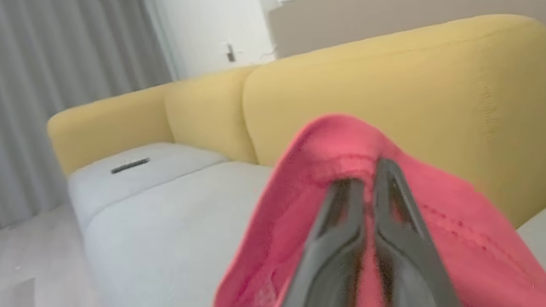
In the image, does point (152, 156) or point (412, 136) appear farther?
point (152, 156)

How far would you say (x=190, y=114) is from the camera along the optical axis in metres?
2.248

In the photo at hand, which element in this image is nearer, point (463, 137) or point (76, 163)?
point (463, 137)

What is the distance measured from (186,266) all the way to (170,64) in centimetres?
295.5

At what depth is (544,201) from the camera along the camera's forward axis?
0.752 m

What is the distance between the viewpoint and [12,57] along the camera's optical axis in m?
3.281

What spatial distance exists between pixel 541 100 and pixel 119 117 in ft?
8.132

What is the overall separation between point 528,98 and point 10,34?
351.2cm

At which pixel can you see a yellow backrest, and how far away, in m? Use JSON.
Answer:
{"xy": [417, 84], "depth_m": 0.795}

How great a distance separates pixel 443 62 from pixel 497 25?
5.12 inches

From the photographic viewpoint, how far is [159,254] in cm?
93.8

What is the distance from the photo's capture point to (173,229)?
3.435 feet

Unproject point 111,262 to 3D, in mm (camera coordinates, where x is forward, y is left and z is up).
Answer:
(1060, 361, -249)

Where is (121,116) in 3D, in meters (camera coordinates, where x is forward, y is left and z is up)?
(2.746, 0.893, 0.231)

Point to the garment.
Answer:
(502, 287)

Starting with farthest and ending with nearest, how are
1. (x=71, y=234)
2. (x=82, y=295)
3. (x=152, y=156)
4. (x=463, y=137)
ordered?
(x=71, y=234) > (x=152, y=156) > (x=82, y=295) > (x=463, y=137)

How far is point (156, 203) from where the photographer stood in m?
1.298

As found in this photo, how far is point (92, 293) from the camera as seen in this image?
1.749m

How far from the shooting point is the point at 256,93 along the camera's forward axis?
153.4cm
